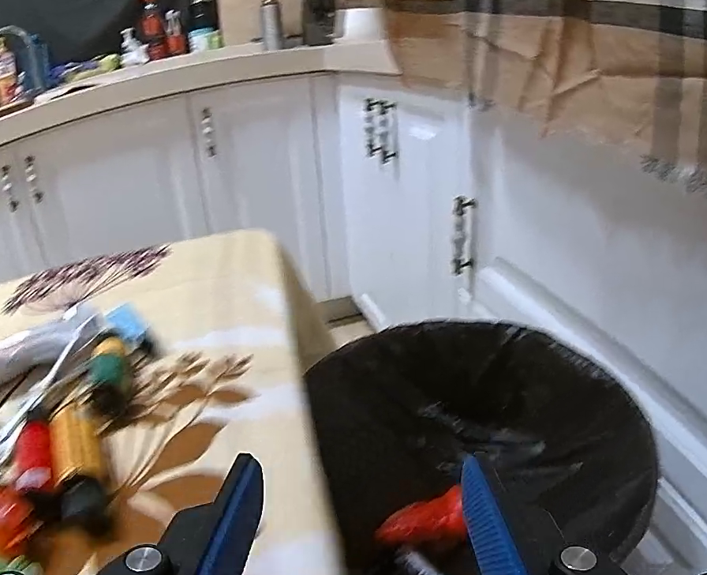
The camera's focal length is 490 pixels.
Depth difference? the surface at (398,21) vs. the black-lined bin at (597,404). About 19.0 centimetres
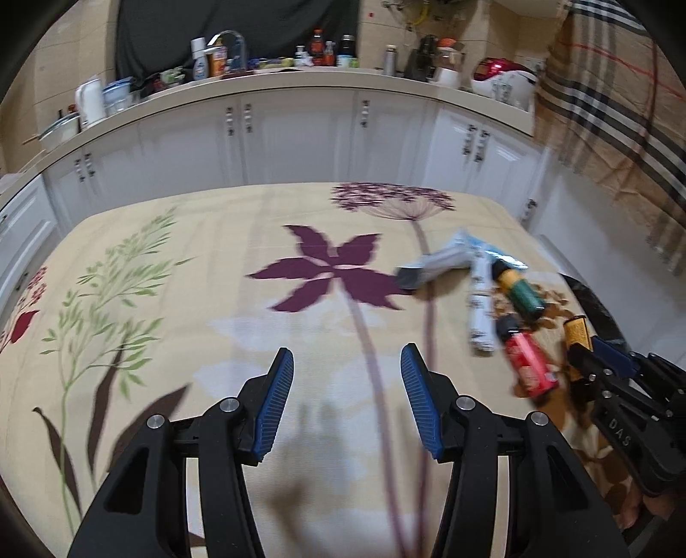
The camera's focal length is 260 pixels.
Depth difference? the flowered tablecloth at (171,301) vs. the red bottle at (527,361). About 3.8 centimetres
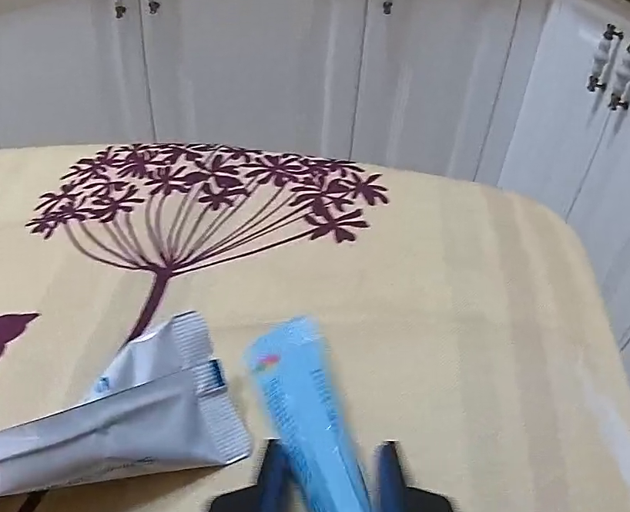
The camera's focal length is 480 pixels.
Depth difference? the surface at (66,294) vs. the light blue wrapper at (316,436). About 5.4 centimetres
